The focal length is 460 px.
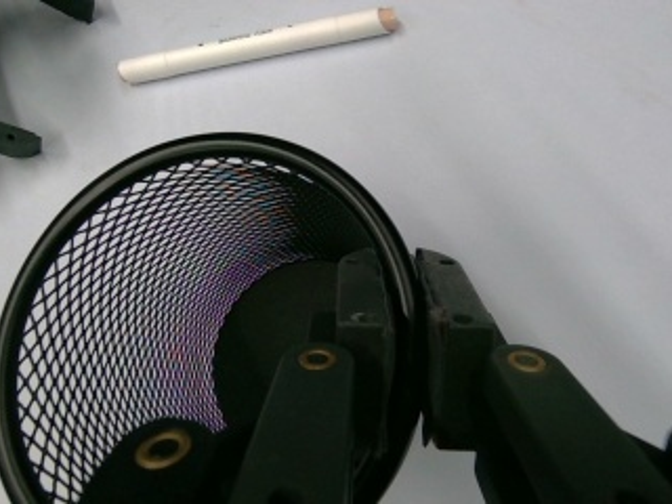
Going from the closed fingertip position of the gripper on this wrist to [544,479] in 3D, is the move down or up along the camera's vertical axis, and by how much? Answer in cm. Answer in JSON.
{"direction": "down", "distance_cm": 1.9}

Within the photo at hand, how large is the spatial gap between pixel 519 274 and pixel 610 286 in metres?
0.035

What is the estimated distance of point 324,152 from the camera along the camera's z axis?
8.59 inches

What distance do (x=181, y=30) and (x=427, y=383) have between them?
0.826ft

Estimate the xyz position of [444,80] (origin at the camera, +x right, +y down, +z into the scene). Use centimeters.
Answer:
(5.3, -8.3, 22.0)

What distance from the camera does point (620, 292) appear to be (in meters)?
0.177

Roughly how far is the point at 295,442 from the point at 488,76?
20.9 cm

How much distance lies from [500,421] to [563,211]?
0.153 meters

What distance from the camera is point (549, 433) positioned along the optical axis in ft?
0.177

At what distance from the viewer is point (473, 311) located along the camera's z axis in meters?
0.080

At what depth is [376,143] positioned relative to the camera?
0.705ft

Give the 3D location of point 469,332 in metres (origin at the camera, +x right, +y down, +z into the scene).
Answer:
(0.022, 0.013, 0.075)

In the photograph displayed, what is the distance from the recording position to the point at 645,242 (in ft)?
0.594

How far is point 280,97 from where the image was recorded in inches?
9.15

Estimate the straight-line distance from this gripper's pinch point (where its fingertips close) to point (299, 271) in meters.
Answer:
0.083

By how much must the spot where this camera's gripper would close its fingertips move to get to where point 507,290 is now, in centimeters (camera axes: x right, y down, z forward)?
(5.8, 0.9, 7.2)

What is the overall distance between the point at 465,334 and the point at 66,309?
0.111 meters

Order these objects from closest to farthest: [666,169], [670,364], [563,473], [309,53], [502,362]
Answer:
[563,473] → [502,362] → [670,364] → [666,169] → [309,53]

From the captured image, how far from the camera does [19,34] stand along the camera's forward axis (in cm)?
28.1

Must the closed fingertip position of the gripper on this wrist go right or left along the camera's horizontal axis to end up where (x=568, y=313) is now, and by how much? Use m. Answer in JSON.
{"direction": "right", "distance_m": 0.080}

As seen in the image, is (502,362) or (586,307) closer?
(502,362)

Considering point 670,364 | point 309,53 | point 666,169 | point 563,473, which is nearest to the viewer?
point 563,473

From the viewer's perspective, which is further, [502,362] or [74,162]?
[74,162]

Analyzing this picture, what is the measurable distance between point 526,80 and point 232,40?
147 mm

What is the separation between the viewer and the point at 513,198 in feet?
0.642

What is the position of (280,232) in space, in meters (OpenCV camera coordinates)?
(-0.021, -0.008, 0.175)

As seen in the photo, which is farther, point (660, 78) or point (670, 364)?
point (660, 78)
